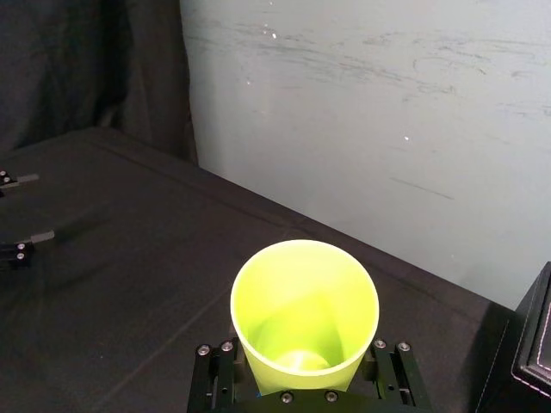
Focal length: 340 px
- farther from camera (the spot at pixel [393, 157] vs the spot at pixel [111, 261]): spot at pixel [393, 157]
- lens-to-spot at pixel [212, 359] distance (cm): 15.0
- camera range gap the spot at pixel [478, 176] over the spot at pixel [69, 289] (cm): 17.6
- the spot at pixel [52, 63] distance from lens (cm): 65.3
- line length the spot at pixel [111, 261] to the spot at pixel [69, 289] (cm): 5.5
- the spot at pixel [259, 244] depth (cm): 45.5
